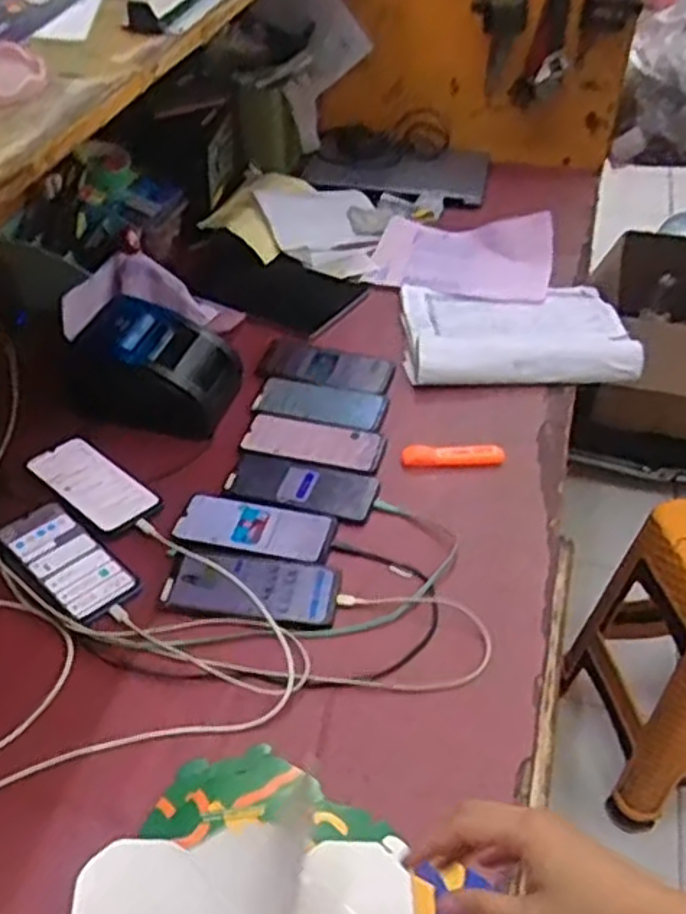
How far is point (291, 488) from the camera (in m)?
0.931
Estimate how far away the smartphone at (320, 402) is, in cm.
105.0
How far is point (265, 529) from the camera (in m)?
0.888
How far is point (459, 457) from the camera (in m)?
0.974
